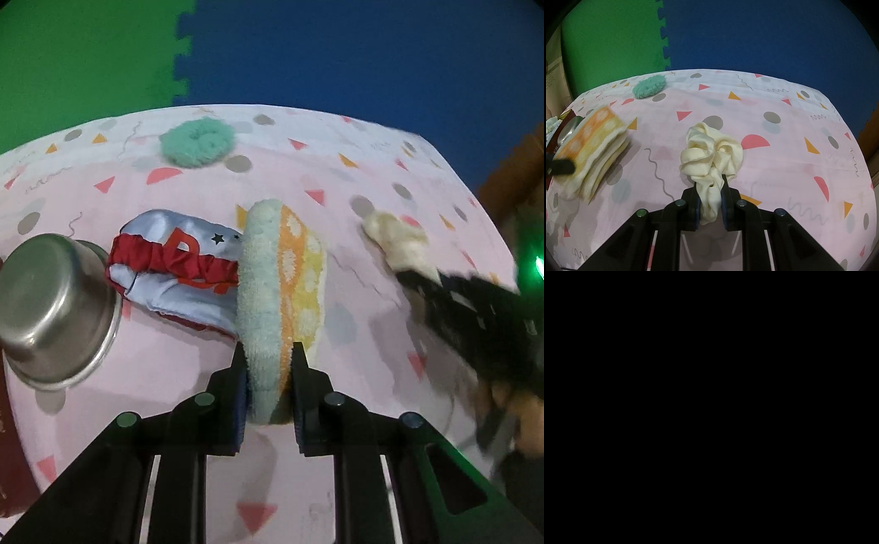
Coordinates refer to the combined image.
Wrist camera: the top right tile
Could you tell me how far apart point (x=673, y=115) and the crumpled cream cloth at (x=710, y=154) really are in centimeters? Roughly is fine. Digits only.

13

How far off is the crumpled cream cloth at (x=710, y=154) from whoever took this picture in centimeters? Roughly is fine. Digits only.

10

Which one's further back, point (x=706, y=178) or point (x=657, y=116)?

point (x=657, y=116)

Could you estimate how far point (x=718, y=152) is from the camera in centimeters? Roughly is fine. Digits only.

11

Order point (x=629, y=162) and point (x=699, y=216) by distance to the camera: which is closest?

point (x=699, y=216)

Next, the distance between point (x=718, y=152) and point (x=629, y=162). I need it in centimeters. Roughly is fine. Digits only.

12

